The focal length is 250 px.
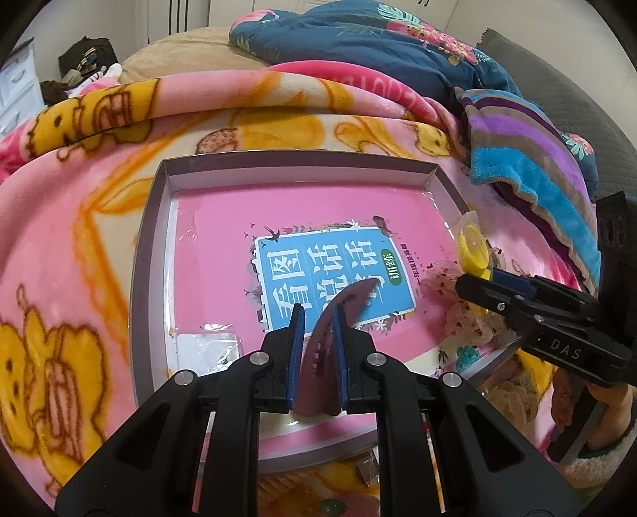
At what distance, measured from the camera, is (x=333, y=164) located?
0.766 feet

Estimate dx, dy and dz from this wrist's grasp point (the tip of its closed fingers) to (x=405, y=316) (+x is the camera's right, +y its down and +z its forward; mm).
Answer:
(72, 17, 58)

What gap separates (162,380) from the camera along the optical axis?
0.12 metres

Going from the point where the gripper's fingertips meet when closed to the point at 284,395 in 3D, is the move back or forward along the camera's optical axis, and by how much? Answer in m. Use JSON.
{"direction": "back", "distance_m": 0.070}

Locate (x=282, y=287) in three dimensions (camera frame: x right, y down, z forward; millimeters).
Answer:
(-26, 25, 177)

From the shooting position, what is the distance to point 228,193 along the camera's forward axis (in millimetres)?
212

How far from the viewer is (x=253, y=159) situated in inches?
8.01

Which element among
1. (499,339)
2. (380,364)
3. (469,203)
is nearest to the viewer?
(380,364)

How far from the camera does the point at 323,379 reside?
13.1cm

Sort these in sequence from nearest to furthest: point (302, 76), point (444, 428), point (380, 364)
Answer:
point (444, 428)
point (380, 364)
point (302, 76)

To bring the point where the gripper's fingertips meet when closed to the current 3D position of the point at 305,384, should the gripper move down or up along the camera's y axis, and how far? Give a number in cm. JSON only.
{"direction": "down", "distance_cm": 4.5}

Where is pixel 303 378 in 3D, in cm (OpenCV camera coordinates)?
(-0.9, 7.7, 13.8)

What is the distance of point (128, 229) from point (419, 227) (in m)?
0.29

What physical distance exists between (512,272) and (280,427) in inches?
12.66

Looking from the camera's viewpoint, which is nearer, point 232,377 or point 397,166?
point 232,377

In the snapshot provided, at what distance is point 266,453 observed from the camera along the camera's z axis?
4.44 inches

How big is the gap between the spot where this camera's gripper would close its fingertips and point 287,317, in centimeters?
4.2

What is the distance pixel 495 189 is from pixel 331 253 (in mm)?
333

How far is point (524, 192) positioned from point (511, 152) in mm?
61

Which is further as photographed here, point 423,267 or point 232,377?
point 423,267

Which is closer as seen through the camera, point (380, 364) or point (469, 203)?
point (380, 364)

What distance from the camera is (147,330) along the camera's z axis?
0.391 feet

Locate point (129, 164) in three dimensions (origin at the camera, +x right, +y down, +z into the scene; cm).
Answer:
(-21.3, -10.1, 20.4)

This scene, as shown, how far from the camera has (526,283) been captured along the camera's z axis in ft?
0.47

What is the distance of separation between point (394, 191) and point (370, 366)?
0.782ft

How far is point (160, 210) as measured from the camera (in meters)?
0.17

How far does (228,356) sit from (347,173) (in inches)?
8.01
